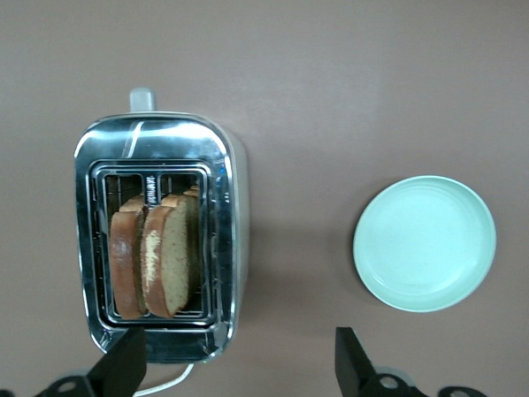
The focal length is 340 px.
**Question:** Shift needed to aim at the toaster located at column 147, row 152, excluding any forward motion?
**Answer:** 0.094 meters to the left, then 0.098 meters up

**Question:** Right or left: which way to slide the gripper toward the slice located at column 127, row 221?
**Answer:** left

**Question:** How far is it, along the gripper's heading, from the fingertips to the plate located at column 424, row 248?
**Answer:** 0.335 meters

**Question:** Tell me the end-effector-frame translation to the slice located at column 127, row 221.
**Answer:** 0.104 meters to the left, then 0.039 meters up, then 0.129 meters forward

